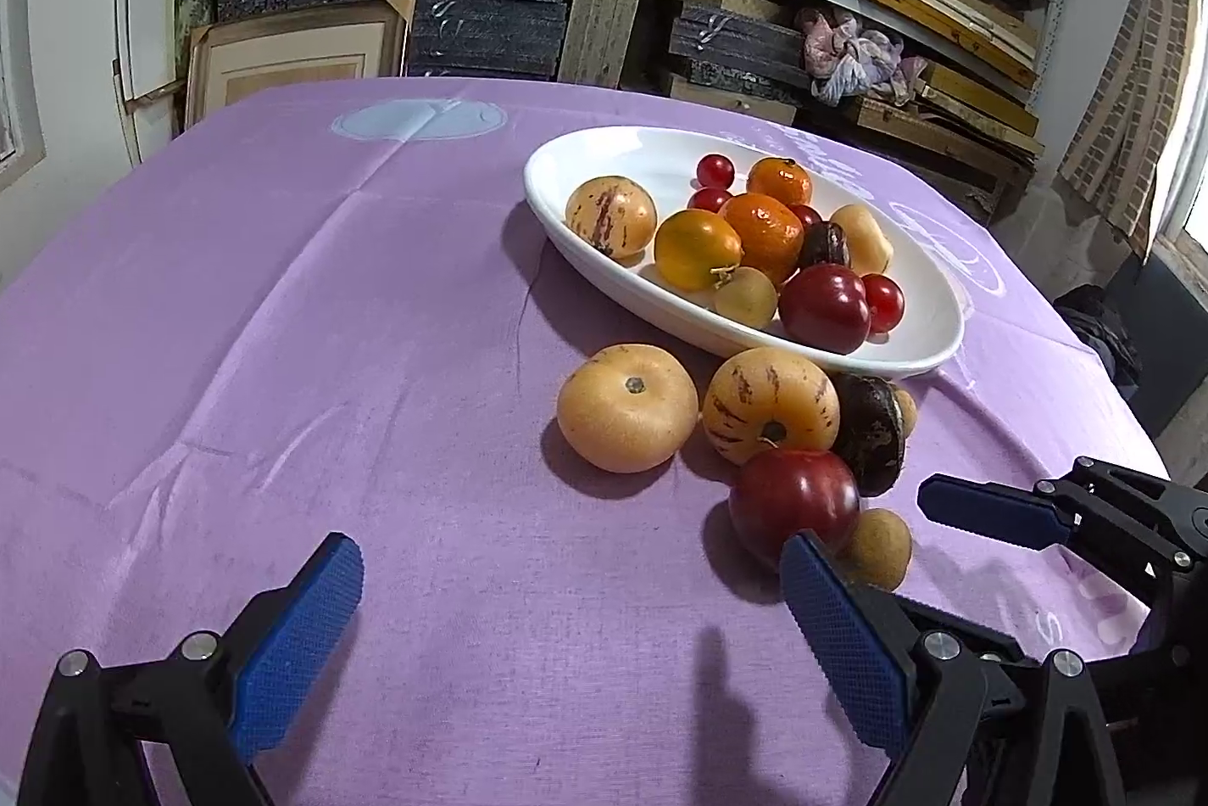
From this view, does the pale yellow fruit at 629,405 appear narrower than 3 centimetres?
no

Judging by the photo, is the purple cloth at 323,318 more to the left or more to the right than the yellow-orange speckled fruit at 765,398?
left

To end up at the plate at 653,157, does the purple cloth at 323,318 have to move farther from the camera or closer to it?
farther

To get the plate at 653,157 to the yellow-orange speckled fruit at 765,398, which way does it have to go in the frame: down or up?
down

